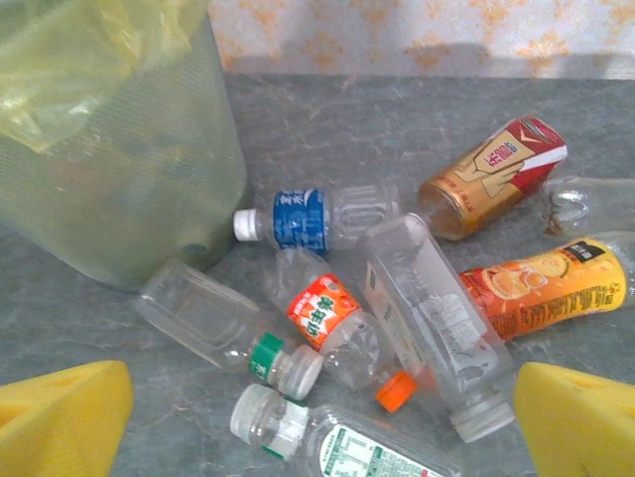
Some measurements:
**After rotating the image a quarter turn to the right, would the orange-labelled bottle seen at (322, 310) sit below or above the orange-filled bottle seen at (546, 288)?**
Above.

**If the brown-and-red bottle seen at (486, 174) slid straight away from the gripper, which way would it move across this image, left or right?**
Right.

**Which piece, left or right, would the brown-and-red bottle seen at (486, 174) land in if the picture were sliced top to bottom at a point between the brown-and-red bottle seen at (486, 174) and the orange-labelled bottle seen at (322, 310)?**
Right.

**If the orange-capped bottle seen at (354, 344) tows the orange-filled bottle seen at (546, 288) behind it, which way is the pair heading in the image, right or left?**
Left.

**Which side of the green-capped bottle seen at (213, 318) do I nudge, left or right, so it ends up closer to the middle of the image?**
Left.

